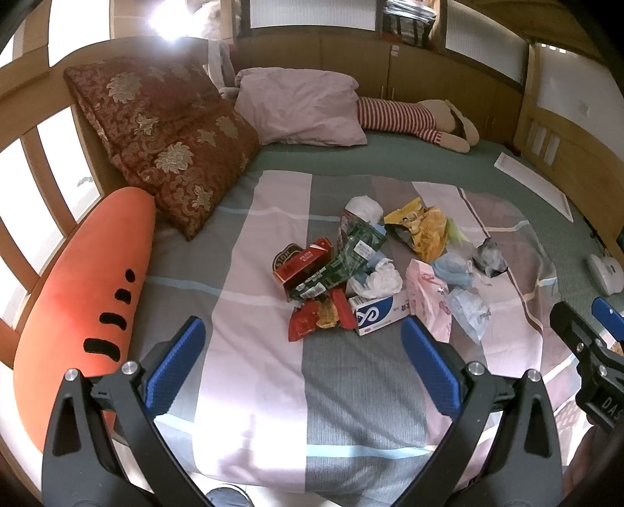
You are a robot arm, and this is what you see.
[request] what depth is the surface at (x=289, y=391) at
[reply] From the viewpoint of this photo, the surface at (x=289, y=391) is 9.6 in away.
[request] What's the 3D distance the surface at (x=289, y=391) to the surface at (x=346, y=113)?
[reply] The surface at (x=289, y=391) and the surface at (x=346, y=113) sit about 35.1 in from each other.
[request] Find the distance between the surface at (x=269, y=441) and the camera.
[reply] Seen from the camera, the surface at (x=269, y=441) lies at a depth of 7.9 in.
